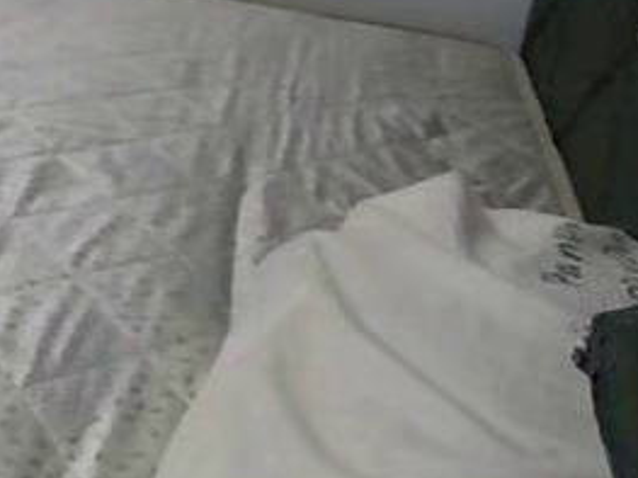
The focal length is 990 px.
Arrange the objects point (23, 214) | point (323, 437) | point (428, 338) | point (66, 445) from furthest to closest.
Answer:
point (23, 214) > point (66, 445) > point (428, 338) > point (323, 437)

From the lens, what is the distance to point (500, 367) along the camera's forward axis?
45.0 cm

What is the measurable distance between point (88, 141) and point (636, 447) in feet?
2.804

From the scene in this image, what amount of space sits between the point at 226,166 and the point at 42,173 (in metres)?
0.175

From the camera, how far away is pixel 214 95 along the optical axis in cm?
105.4

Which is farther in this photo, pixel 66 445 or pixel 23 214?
pixel 23 214

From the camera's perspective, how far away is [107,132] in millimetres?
934

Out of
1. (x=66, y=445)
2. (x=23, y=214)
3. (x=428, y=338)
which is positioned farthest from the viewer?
(x=23, y=214)

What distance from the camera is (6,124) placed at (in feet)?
2.972

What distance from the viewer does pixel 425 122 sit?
109.7 cm

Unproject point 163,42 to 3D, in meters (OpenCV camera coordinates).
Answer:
(-0.183, -0.229, 1.156)

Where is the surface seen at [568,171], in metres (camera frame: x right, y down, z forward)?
(0.245, -0.066, 1.030)

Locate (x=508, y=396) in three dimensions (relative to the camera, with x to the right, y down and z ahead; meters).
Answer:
(0.079, 0.067, 0.431)

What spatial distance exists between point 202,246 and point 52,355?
192 millimetres

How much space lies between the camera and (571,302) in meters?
0.510

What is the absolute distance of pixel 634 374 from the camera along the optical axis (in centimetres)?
10.0

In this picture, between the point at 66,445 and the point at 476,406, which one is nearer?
the point at 476,406

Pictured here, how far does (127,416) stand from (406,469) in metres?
0.271

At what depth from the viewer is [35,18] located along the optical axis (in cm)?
115.1

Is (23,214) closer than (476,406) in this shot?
No

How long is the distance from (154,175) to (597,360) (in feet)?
2.595

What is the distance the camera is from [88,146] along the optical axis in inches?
35.48

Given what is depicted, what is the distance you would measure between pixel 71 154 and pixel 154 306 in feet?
0.764
